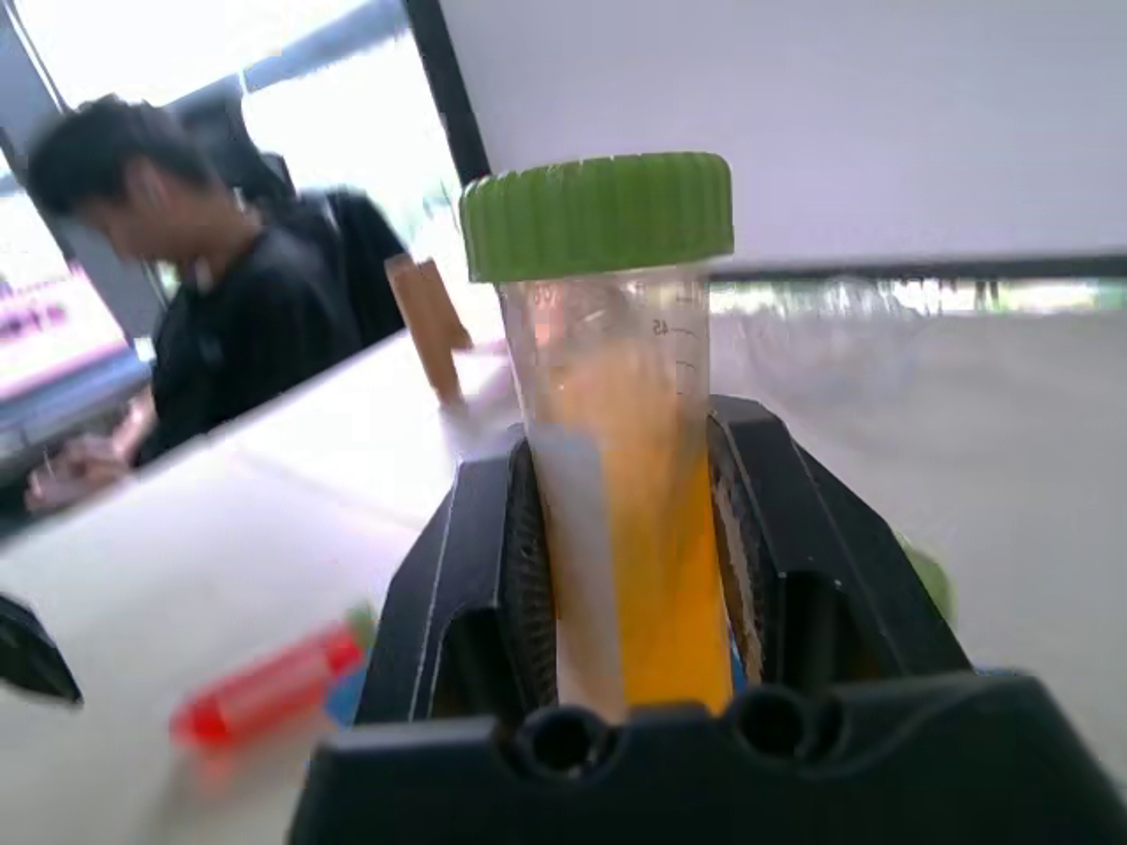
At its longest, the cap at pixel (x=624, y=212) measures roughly 3.2 centimetres.
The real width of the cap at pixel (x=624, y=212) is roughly 1.2 centimetres.
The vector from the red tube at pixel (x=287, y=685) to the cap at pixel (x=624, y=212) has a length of 33.4 centimetres.
